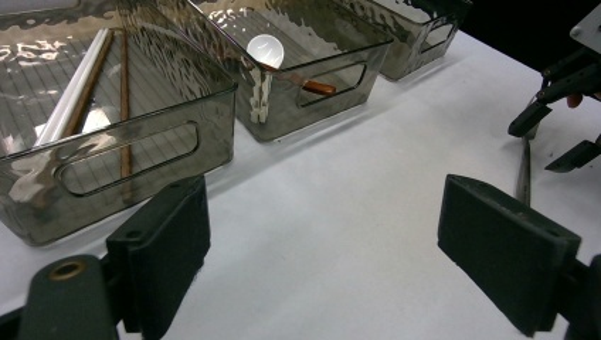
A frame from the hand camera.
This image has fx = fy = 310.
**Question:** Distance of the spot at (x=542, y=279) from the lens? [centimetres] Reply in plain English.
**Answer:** Close to 6.3 centimeters.

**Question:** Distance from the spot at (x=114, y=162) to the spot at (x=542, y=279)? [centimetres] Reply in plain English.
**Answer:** Looks like 26.9 centimeters.

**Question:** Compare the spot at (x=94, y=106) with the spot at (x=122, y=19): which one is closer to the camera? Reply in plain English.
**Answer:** The spot at (x=94, y=106), I think.

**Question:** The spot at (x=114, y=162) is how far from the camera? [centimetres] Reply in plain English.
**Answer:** It's about 24.3 centimeters away.

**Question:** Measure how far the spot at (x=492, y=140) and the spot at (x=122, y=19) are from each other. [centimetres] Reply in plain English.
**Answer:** Around 45.4 centimeters.

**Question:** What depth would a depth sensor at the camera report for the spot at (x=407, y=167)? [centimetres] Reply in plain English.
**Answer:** Somewhere near 30.0 centimeters.

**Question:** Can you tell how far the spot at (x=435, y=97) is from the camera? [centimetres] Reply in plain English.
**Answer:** It's roughly 39.5 centimeters from the lens.

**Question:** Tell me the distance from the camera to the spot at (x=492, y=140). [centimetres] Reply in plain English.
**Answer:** About 35.3 centimeters from the camera.

